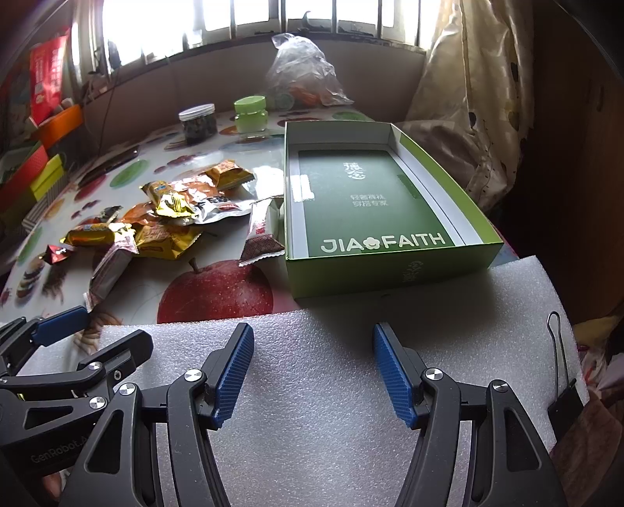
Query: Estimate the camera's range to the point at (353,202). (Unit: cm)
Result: 20.6 cm.
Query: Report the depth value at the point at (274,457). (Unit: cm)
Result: 8.2 cm.
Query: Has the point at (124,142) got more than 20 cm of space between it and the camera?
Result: Yes.
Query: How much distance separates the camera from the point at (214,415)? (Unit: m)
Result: 0.060 m.
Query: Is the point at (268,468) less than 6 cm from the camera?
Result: No.
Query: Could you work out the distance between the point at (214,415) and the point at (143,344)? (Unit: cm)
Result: 7.5 cm.
